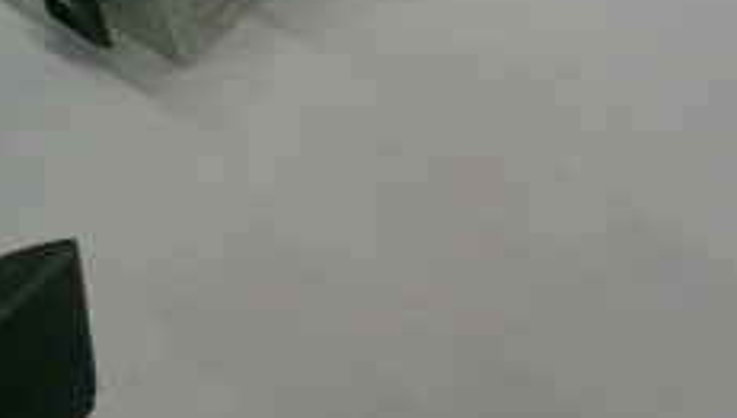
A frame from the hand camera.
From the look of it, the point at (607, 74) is 0.216 m from the camera.
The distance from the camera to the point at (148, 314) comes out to 0.183 m.
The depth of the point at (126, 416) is 0.169 m.
